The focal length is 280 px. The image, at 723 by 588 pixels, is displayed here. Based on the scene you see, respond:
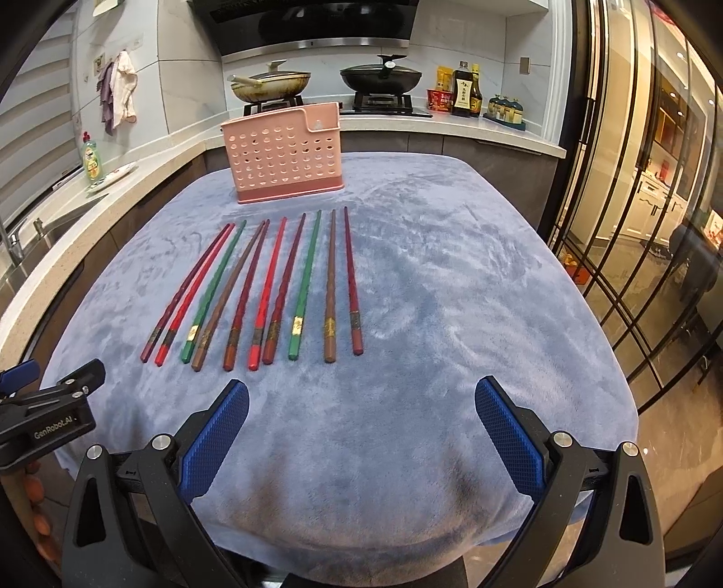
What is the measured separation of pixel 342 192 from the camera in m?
0.428

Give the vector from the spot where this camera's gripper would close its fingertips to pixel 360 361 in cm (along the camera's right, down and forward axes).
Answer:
(-0.3, 0.7, 7.8)

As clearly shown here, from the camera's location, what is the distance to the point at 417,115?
800 mm

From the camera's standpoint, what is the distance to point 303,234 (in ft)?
1.097

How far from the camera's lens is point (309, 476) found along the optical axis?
146 mm

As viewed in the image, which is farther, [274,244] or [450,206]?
[450,206]

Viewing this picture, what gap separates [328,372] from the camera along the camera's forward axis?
201 mm

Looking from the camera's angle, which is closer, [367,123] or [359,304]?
[359,304]

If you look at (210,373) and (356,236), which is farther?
(356,236)

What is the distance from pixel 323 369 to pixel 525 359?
0.537ft

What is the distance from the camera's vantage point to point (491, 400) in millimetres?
96

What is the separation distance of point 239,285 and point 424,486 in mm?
249

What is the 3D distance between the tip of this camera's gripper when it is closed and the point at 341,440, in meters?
0.063

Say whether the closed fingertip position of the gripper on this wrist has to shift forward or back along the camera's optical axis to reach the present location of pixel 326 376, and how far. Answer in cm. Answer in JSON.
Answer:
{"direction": "forward", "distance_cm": 6.9}

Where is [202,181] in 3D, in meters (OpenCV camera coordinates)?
(-0.395, -0.301, 0.557)

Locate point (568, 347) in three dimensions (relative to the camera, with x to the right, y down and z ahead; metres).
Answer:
(0.188, 0.040, 0.204)

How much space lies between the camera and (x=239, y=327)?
0.751 ft

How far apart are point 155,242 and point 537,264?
1.817 ft

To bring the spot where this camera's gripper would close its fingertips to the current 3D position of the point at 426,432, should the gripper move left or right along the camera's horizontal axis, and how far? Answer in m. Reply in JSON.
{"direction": "right", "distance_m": 0.040}

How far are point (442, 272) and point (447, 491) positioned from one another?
0.661ft

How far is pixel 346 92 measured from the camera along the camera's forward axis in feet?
3.576

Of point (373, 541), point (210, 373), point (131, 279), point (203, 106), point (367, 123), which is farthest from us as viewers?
point (203, 106)

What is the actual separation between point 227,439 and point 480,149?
3.383 ft

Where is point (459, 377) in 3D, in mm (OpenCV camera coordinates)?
(71, 54, 193)

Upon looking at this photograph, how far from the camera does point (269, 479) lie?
143 mm

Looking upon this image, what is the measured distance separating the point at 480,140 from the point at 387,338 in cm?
89.3

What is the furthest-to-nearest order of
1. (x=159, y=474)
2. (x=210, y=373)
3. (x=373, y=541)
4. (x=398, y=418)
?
(x=210, y=373) > (x=398, y=418) > (x=373, y=541) > (x=159, y=474)
